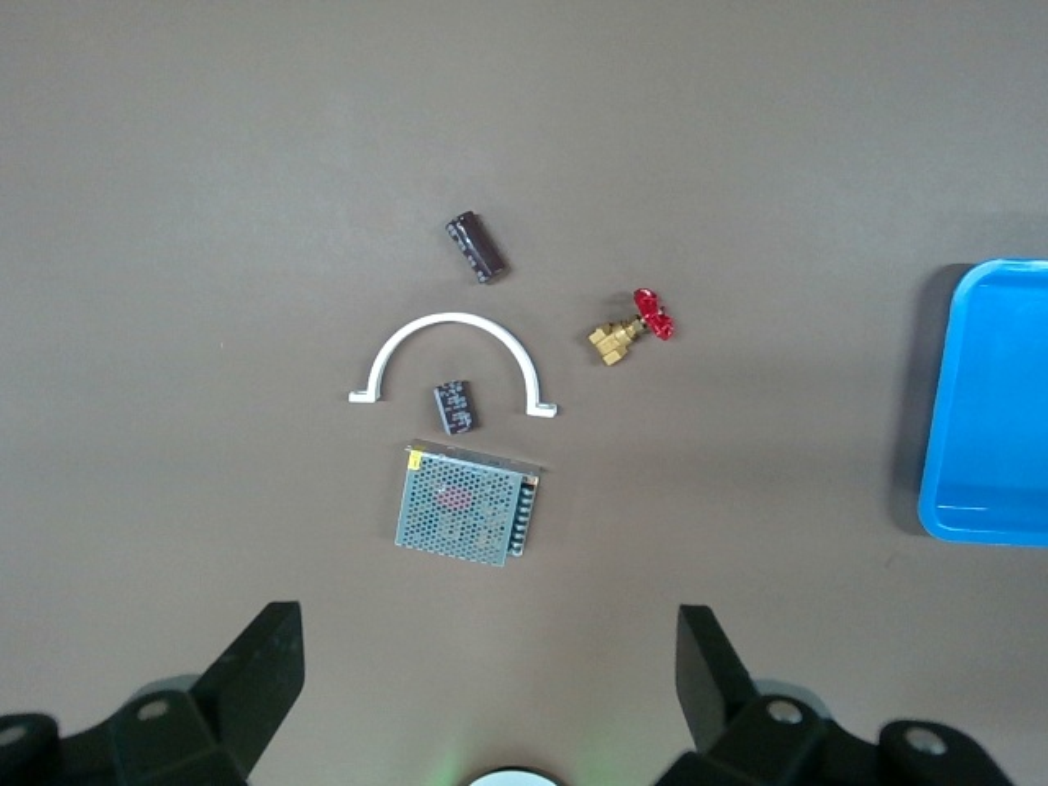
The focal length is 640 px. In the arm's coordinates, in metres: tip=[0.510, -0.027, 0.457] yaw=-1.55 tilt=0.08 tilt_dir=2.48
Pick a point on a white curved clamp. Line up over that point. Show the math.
White curved clamp: at (536, 408)
Going straight down, the gripper lands at: (542, 393)
Gap right in the picture ≈ -0.005 m
Gap up in the picture ≈ -0.011 m
Picture right, in the arm's axes = (cos(yaw), sin(yaw)) = (cos(-1.55), sin(-1.55)) = (0.021, -1.000)
Picture up, in the arm's axes = (-sin(yaw), cos(yaw)) = (1.000, 0.021)
Move = gap right × picture right + gap up × picture up = -0.005 × (0.021, -1.000) + (-0.011) × (1.000, 0.021) = (-0.011, 0.005) m
New position = tip + move = (0.510, -0.027) + (-0.011, 0.005) = (0.499, -0.022) m
Distance to move = √((-0.011)² + 0.005²) = 0.012 m
Lined up before moving (within 0.02 m)? 0.012 < 0.02, so yes
